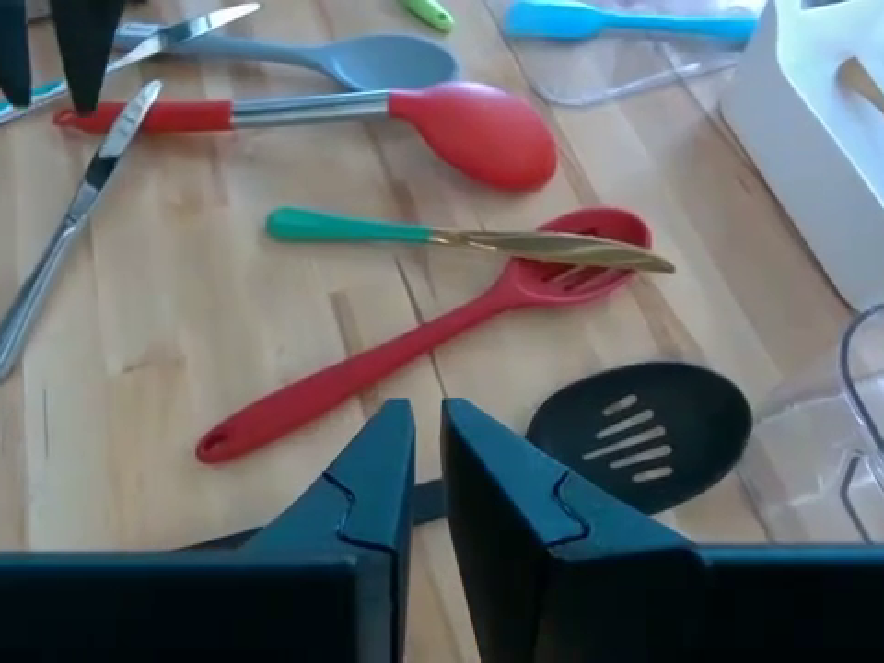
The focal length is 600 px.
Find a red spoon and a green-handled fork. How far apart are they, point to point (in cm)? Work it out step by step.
Red spoon: at (483, 137), depth ~ 34.9 cm
Green-handled fork: at (400, 232), depth ~ 34.9 cm
Gap across the image ~ 7.4 cm
Depth gap = 34.9 - 34.9 = 0.0 cm
Distance = sqrt(gap across the image**2 + depth gap**2) = sqrt(7.4**2 + 0.0**2) = 7.4 cm
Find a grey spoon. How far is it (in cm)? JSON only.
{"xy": [382, 59], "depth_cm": 39.8}
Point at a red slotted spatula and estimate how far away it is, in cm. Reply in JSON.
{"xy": [400, 360], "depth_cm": 31.7}
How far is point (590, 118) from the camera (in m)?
0.392
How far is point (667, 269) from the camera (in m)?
0.320
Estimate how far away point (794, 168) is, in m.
0.336
